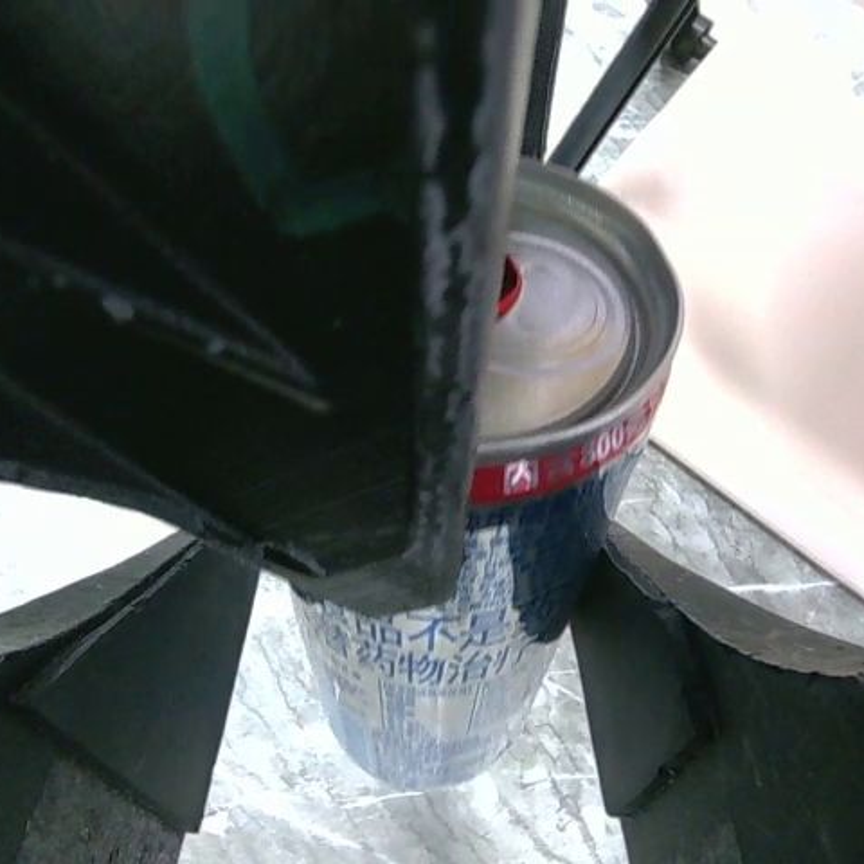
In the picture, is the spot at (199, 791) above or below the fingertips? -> Below.
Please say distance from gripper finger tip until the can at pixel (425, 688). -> 4.4 centimetres.
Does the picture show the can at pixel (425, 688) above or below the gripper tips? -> Below.
